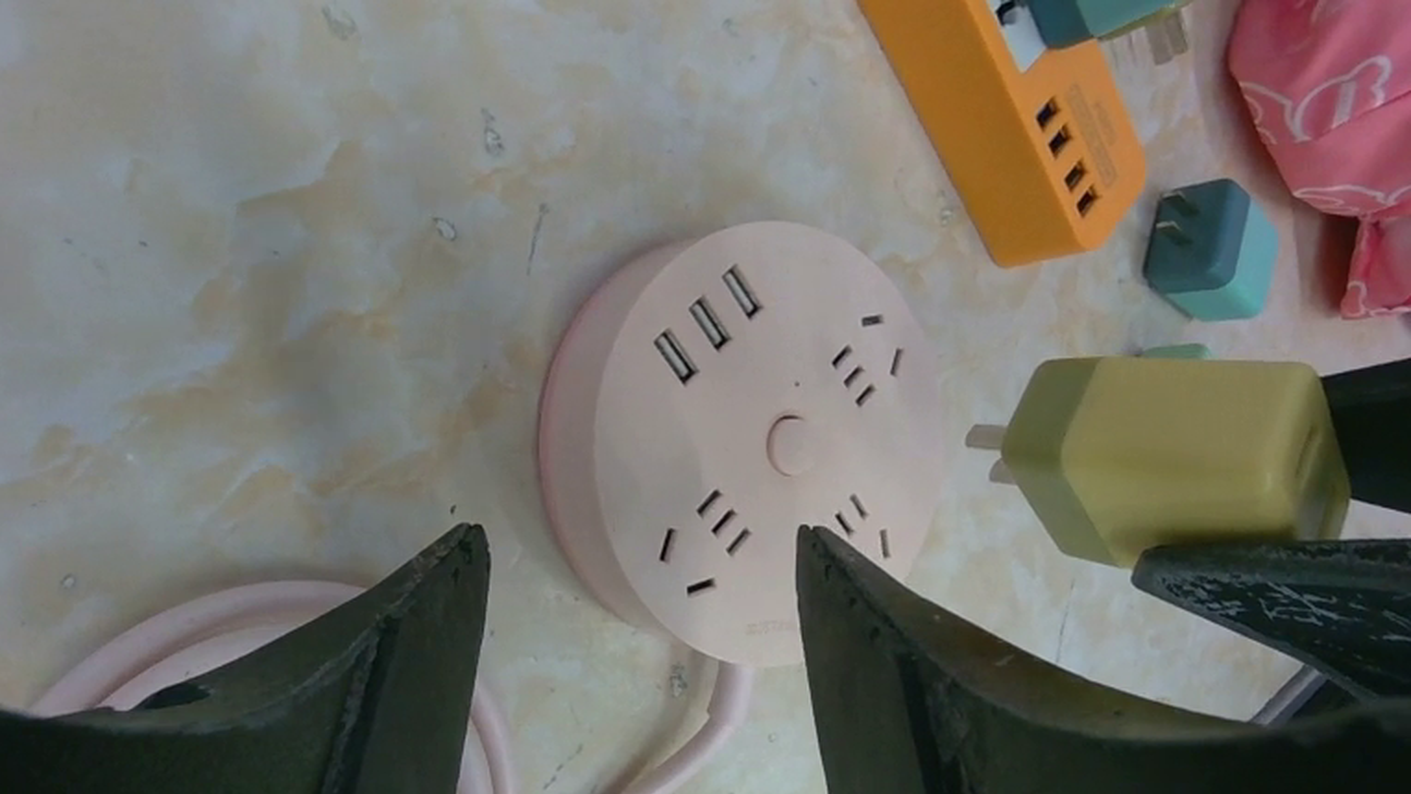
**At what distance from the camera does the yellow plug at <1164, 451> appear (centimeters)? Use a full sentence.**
From the lens, the yellow plug at <1164, 451> is about 12.9 cm away.

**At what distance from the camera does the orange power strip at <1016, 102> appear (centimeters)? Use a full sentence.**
From the lens, the orange power strip at <1016, 102> is about 22.9 cm away.

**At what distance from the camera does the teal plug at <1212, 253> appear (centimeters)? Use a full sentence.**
From the lens, the teal plug at <1212, 253> is about 29.7 cm away.

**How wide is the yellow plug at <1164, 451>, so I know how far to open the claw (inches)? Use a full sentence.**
The real width of the yellow plug at <1164, 451> is roughly 1.3 in.

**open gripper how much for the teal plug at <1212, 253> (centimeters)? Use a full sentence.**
The true width of the teal plug at <1212, 253> is 5.1 cm.

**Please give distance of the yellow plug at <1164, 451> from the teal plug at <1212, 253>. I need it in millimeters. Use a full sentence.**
The yellow plug at <1164, 451> and the teal plug at <1212, 253> sit about 224 mm from each other.

